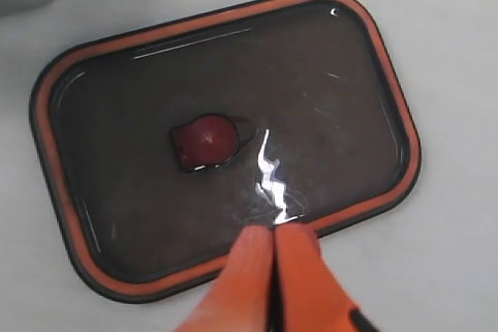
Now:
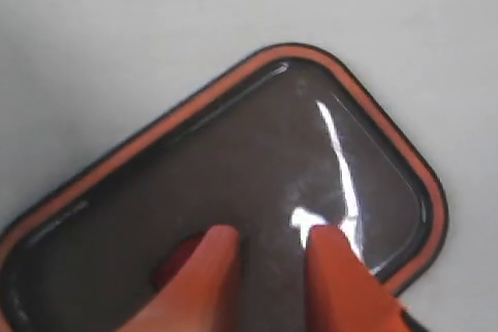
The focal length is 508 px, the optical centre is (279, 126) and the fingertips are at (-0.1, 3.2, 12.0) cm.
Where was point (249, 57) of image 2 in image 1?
out of view
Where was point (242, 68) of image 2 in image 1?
out of view
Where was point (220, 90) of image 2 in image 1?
[266, 8]
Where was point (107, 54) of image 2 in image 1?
out of view
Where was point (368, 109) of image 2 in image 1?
[384, 65]
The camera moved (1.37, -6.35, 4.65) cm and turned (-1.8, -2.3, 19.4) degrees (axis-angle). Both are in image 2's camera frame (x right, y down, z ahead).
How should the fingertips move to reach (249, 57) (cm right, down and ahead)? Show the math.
Same point in image 1: out of view, so can't triangulate
Depth by eye ~ 28.7 cm
Right of the camera = (x - centre x) * depth / focal length = (249 - 279) * 28.7 / 508 = -1.7 cm
Down from the camera = (y - centre y) * depth / focal length = (57 - 126) * 28.7 / 508 = -3.9 cm
From the fingertips = (right, down, depth) - fingertips = (-1.7, -3.9, 28.7) - (-0.1, 3.2, 12.0) = (-1.6, -7.1, 16.7) cm
Between the fingers? no
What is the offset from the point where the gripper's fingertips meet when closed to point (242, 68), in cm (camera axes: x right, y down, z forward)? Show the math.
Same point in image 1: out of view, so can't triangulate
Depth by eye ~ 28.3 cm
Right of the camera = (x - centre x) * depth / focal length = (242 - 279) * 28.3 / 508 = -2.1 cm
Down from the camera = (y - centre y) * depth / focal length = (68 - 126) * 28.3 / 508 = -3.2 cm
From the fingertips = (right, down, depth) - fingertips = (-2.1, -3.2, 28.3) - (-0.1, 3.2, 12.0) = (-2.0, -6.4, 16.3) cm
Between the fingers? no
